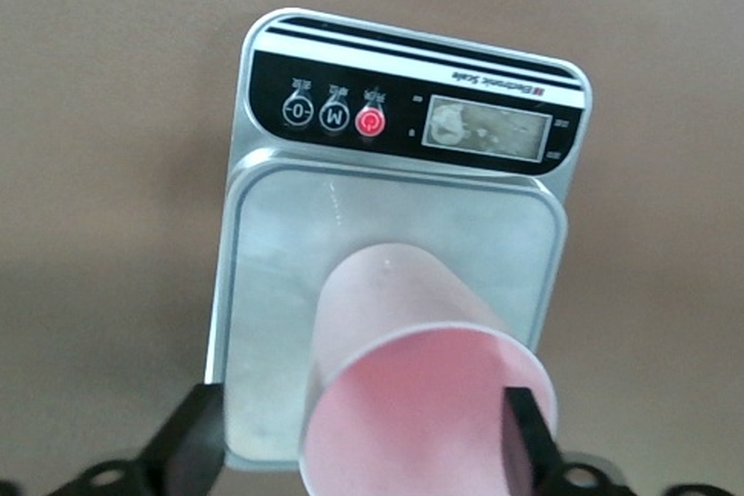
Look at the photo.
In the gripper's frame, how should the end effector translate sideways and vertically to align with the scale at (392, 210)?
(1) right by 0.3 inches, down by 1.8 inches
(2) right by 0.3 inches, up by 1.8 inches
2
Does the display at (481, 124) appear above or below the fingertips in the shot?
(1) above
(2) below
1
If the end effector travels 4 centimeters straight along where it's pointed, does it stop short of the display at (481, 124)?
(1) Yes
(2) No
1
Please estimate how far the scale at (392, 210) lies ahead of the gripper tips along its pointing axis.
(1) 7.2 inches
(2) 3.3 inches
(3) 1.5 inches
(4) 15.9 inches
2
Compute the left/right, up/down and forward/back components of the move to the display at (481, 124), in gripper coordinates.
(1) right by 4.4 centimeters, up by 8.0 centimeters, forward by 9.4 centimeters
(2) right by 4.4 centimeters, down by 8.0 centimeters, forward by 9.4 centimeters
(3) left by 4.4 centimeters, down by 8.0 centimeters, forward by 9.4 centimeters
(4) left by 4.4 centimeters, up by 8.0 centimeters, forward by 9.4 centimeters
1
